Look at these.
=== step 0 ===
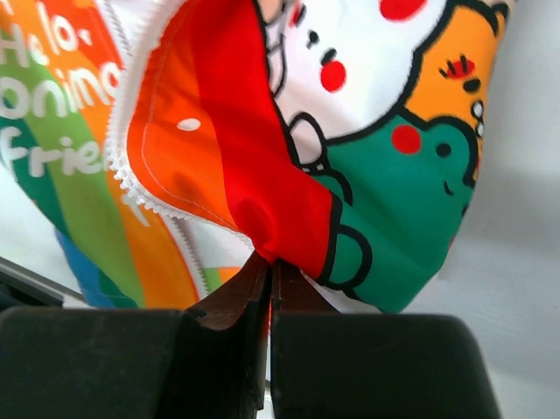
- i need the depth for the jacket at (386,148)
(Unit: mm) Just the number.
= 143
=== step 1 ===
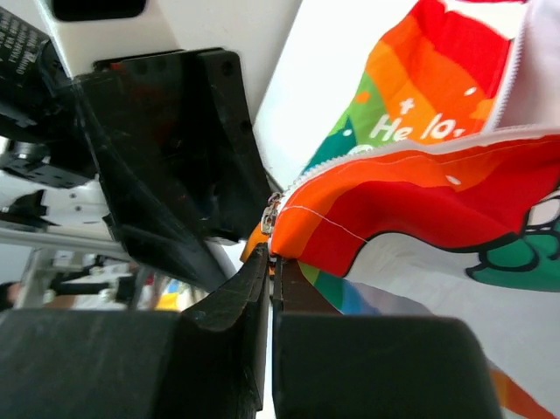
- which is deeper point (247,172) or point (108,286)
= point (108,286)
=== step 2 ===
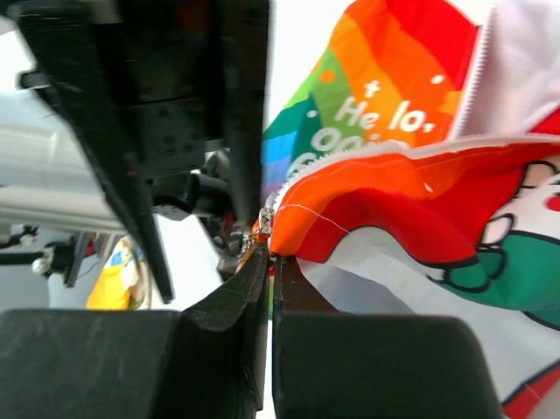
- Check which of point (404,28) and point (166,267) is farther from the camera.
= point (404,28)
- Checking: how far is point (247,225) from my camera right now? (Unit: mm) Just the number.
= 172
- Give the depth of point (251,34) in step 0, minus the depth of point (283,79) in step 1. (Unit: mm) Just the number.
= -518
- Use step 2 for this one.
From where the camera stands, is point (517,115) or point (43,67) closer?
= point (43,67)
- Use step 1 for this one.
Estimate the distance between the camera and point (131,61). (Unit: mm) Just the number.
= 163
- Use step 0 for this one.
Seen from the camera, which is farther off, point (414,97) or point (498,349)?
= point (498,349)
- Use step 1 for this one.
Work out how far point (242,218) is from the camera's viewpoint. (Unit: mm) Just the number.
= 199
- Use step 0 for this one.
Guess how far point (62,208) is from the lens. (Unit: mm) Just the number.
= 228
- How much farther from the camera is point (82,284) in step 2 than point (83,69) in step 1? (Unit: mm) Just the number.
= 1099
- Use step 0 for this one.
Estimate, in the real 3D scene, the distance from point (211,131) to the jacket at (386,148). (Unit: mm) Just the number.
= 82
